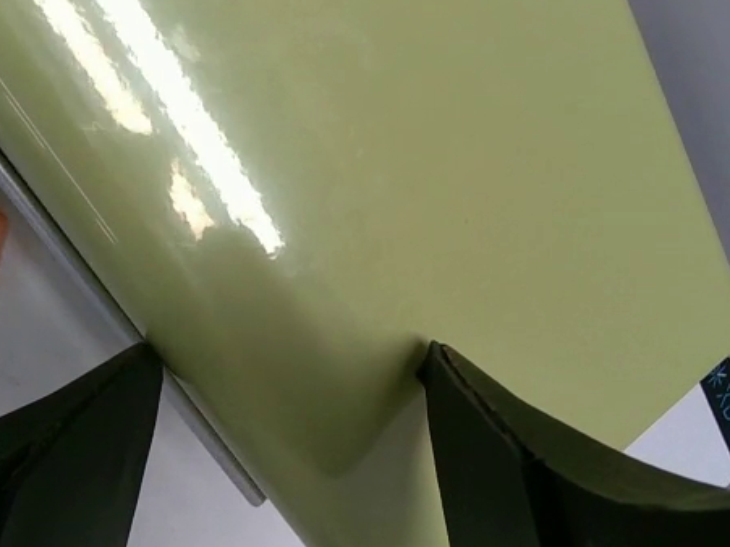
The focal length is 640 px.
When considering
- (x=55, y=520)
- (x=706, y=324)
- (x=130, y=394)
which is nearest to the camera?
(x=55, y=520)

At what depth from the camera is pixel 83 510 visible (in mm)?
97

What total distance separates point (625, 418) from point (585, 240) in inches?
2.05

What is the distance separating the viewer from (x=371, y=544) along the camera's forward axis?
0.501 feet

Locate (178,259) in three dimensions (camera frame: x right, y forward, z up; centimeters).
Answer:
(-3.8, 12.7, 0.3)

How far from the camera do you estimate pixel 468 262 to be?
0.15 m

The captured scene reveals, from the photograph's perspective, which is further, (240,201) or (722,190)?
(722,190)

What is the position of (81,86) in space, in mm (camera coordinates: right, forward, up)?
(-53, 116, 35)

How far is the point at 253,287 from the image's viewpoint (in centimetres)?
13.4

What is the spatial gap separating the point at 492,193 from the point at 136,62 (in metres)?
0.08

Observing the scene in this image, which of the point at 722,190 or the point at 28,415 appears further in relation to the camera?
the point at 722,190

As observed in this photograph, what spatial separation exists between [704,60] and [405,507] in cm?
37.7

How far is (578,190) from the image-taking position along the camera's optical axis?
0.16m

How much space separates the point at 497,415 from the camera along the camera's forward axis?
0.332 ft

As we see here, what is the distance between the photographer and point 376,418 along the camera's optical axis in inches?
5.84

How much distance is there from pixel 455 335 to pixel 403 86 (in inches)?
2.32

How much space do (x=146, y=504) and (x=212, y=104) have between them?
27.8 centimetres

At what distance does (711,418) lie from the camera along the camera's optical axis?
0.50 metres

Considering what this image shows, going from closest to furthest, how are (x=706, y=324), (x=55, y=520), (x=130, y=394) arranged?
(x=55, y=520), (x=130, y=394), (x=706, y=324)

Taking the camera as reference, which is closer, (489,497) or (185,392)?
(489,497)

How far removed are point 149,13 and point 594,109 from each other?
0.351 ft

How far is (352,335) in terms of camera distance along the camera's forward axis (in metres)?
0.14

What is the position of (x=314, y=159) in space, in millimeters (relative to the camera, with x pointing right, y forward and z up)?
(-11, 135, 24)
